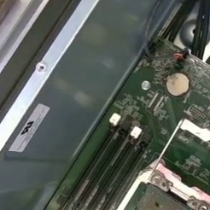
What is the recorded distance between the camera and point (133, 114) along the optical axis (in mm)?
296

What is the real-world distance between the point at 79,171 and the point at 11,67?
15.7cm

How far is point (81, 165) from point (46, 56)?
15.7cm

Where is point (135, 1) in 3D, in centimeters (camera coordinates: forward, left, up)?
(21.6, -1.9, 6.3)

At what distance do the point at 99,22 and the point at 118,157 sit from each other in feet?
0.463

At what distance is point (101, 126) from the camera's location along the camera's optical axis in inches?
11.74

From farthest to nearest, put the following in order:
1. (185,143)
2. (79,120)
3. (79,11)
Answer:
(185,143) → (79,120) → (79,11)

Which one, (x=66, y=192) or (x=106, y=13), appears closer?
(x=106, y=13)

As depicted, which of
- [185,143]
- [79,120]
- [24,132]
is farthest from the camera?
[185,143]

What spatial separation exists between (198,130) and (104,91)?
0.276 feet

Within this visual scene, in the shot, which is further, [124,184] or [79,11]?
[124,184]

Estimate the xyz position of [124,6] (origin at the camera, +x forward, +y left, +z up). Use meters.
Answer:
(0.201, -0.012, 0.056)

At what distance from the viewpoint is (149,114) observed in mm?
293

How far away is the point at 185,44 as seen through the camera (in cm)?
31.3

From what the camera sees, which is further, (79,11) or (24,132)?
(24,132)

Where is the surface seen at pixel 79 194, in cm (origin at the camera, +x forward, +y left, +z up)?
(29.2, 2.2, -7.6)

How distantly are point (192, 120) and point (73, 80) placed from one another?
13.0 centimetres

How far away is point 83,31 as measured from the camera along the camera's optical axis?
0.164 m

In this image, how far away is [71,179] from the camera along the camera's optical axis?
0.296 meters

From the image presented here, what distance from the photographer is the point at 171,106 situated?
0.291m

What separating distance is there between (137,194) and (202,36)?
15.4cm

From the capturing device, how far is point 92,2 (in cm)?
15.8

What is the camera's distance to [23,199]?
25.1 centimetres
